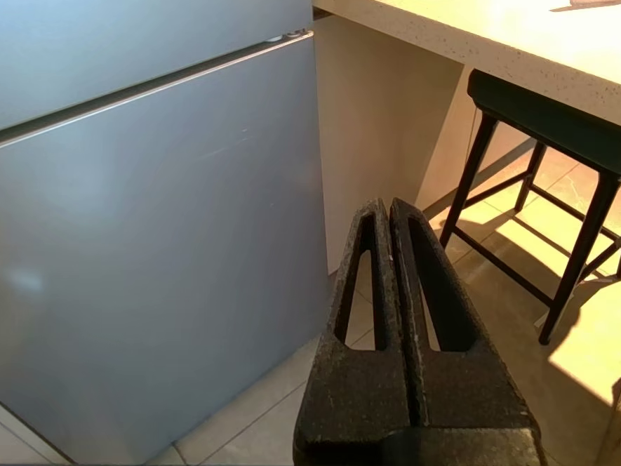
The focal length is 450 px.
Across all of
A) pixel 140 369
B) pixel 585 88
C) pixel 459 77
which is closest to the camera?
pixel 585 88

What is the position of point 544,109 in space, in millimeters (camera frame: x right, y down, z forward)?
(461, -244, 837)

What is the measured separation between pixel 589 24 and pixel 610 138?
12.99 inches

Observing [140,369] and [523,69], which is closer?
[523,69]

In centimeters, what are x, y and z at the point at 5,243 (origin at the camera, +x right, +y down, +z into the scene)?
(-37.3, 1.2, 58.1)

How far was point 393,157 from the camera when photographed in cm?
123.4

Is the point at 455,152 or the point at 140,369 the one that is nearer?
the point at 140,369

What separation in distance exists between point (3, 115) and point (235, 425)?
84.0 cm

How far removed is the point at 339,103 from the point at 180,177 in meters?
0.423

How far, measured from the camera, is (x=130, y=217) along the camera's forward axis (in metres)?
0.677

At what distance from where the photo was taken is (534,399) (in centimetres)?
111.7

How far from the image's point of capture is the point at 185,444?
3.522ft

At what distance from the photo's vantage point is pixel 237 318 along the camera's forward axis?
972 mm

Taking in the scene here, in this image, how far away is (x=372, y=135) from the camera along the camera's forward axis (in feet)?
3.660

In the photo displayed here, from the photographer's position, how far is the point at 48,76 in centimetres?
52.0

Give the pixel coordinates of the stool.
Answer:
(565, 149)

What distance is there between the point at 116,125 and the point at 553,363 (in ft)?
3.946

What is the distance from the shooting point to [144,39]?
0.566m
